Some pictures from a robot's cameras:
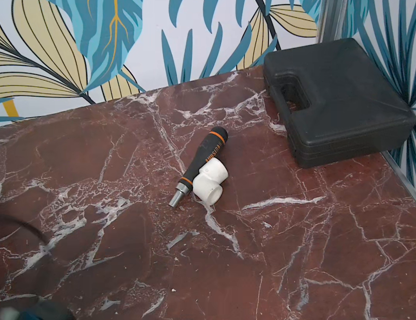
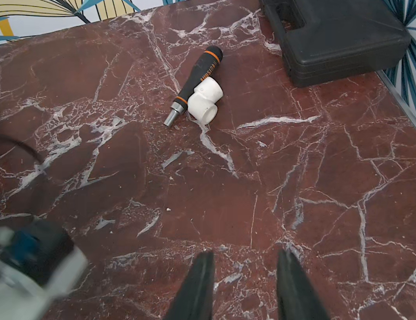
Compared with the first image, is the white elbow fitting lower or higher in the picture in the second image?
higher

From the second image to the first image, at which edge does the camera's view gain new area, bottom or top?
top

